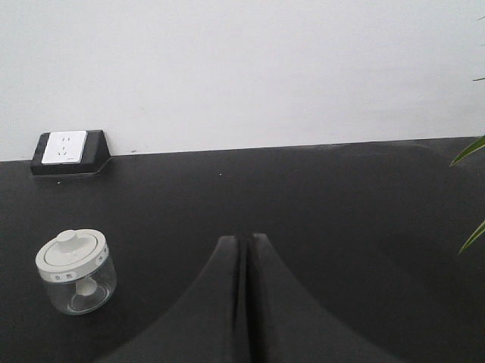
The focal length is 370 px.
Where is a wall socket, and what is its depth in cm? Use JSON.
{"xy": [64, 147], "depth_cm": 85.5}
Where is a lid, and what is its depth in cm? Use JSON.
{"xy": [74, 253], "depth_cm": 44.7}
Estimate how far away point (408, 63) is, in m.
0.81
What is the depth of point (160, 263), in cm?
54.8
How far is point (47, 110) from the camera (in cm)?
87.1
